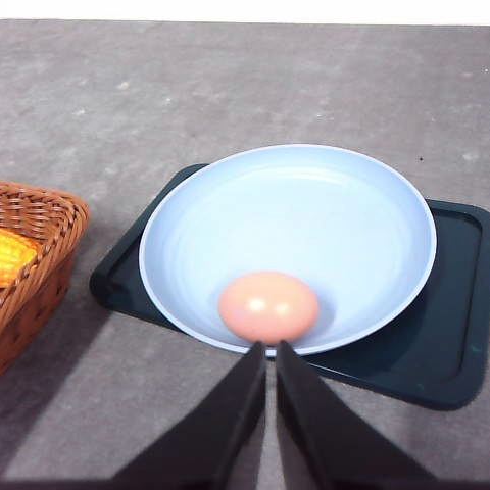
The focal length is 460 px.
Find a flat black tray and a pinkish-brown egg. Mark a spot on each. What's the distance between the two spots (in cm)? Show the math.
Flat black tray: pixel (454, 347), depth ≈ 26.9 cm
Pinkish-brown egg: pixel (268, 306), depth ≈ 25.5 cm
Offset in the image plane ≈ 11.1 cm
Depth offset = 26.9 − 25.5 = 1.4 cm
Distance = √(offset in the image plane² + depth offset²) = √(11.1² + 1.4²) = 11.2 cm
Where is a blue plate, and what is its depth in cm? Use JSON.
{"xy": [322, 214], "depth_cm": 35.3}
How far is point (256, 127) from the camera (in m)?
0.472
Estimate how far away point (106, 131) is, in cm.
49.9
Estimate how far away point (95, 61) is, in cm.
63.1
